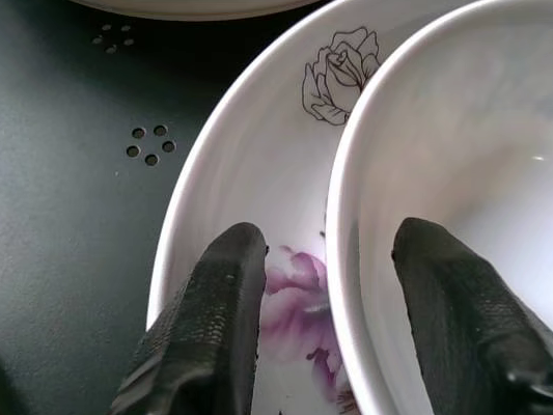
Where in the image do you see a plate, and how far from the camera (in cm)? x=265, y=149, 12.9 cm
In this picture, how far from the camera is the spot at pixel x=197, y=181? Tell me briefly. It's about 11.1 cm away.
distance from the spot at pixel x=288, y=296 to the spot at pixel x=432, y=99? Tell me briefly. The distance is about 6.5 cm.
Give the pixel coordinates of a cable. I don't see the cable anywhere in the frame.
